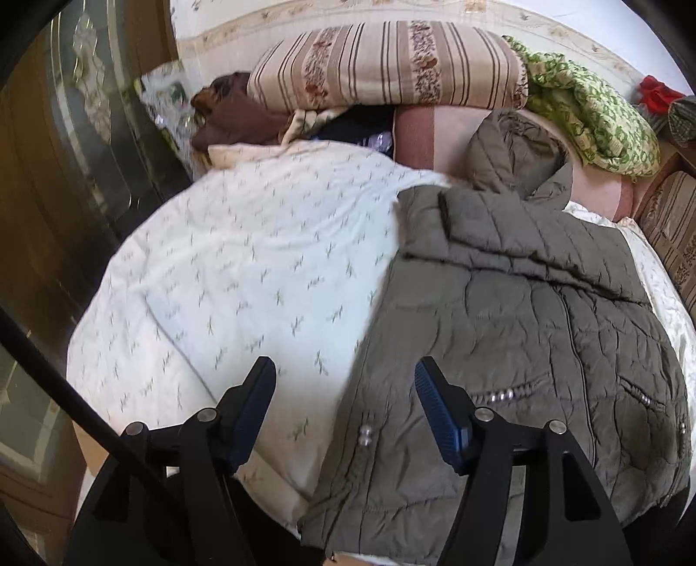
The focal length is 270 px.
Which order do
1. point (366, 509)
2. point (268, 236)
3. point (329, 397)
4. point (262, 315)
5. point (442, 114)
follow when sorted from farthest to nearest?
1. point (442, 114)
2. point (268, 236)
3. point (262, 315)
4. point (329, 397)
5. point (366, 509)

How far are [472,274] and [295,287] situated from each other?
0.22 meters

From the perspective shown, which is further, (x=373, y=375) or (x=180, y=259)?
(x=180, y=259)

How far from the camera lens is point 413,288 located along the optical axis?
0.966 feet

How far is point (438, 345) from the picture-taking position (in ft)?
0.82

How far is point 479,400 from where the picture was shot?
206mm

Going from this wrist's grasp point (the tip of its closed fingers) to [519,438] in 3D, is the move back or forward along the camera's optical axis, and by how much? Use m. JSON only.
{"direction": "back", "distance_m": 0.069}

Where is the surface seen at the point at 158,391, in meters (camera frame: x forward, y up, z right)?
(0.229, -0.110, -0.208)

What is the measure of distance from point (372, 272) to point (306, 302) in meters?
0.10

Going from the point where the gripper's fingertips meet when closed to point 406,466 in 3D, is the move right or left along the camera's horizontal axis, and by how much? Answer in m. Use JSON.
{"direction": "right", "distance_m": 0.047}

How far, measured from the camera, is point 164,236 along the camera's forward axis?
1.448ft

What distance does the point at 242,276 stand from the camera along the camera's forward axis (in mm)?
354

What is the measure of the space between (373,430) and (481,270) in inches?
9.38

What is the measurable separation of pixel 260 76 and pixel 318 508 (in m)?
0.90

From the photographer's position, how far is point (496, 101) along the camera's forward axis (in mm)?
460

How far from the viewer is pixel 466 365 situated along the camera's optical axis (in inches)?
8.98

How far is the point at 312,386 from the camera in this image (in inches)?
9.67

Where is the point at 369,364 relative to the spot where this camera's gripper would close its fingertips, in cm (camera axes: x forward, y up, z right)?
(11.6, -3.4, 2.2)

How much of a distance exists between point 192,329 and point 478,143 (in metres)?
0.58

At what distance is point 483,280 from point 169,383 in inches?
15.10

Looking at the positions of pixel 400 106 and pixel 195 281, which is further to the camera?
pixel 400 106

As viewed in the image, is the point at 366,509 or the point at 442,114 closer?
the point at 366,509

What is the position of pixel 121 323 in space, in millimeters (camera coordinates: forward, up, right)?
(292, -48, -334)

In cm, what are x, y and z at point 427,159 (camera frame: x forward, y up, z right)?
(58.8, 32.9, 20.2)

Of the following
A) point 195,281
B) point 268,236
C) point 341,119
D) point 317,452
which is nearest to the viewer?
point 317,452

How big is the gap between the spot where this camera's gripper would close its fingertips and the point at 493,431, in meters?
0.08

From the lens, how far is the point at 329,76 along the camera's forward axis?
0.51 meters
